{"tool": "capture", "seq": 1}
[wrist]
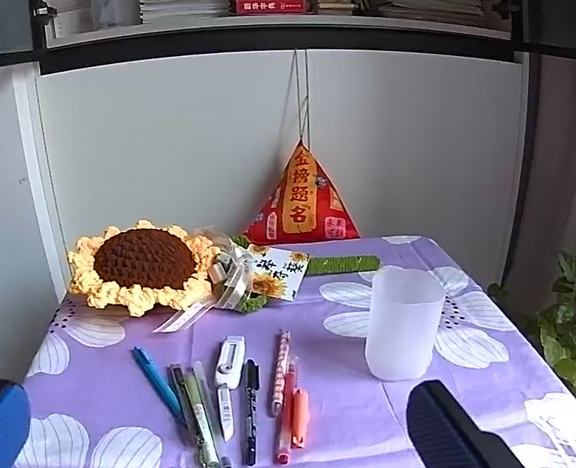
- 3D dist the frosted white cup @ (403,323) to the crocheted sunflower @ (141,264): 31.4 centimeters
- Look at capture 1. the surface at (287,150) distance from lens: 88.0 centimeters
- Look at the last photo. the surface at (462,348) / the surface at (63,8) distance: 92.0 centimeters
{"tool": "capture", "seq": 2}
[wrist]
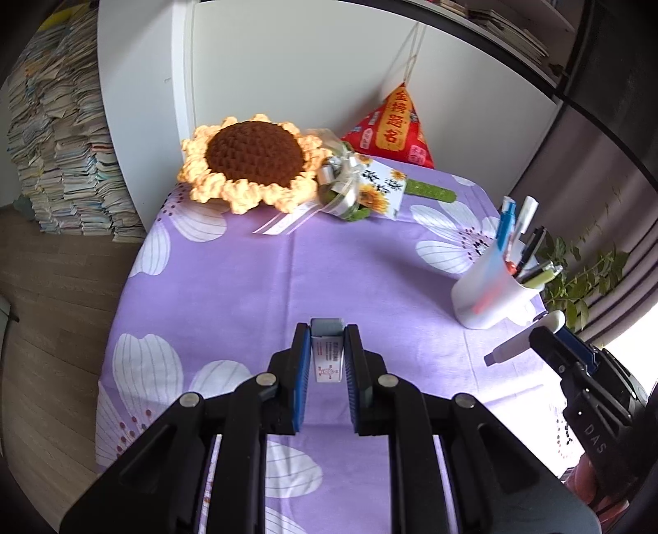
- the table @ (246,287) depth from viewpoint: 24.0 centimeters
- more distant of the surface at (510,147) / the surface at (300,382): the surface at (510,147)
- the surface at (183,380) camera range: 17.4 centimeters
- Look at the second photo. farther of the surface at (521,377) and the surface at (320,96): the surface at (320,96)
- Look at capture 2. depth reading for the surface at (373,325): 24.1 centimeters
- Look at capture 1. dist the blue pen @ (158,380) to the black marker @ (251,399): 9.8 centimeters
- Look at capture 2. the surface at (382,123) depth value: 46.1 centimeters
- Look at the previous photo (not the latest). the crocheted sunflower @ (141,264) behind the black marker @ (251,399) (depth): 12.5 centimeters
